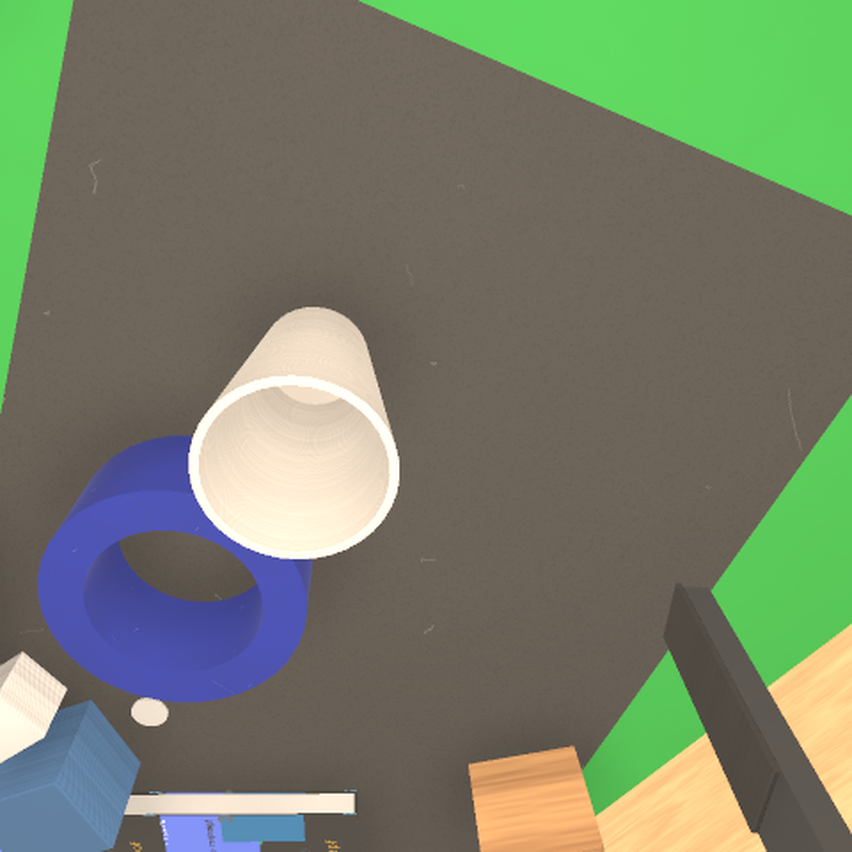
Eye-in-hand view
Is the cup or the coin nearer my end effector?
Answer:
cup
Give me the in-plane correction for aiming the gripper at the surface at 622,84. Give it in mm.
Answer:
right 90; up 67
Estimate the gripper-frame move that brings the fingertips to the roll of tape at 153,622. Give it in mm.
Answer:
left 107; down 167; forward 189
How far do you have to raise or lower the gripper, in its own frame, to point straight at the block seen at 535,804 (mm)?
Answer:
down 283
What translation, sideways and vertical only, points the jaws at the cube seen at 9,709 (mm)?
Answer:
left 180; down 212
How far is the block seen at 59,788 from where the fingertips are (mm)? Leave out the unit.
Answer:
327
